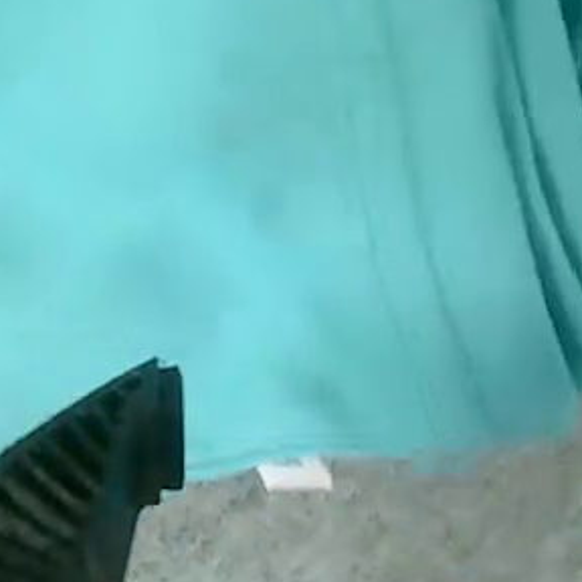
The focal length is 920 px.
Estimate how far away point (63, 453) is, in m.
0.109
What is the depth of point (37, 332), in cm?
20.5
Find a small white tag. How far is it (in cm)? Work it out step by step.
Location: (298, 477)
Endpoints: (260, 478), (330, 472)
Size in pixels = sqrt((330 - 260)^2 + (478 - 472)^2) = 70 px
Real size ≈ 1.7 cm
Depth = focal length * real size / size in pixels = 920 * 1.7 / 70 = 22.3 cm
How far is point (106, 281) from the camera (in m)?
0.191
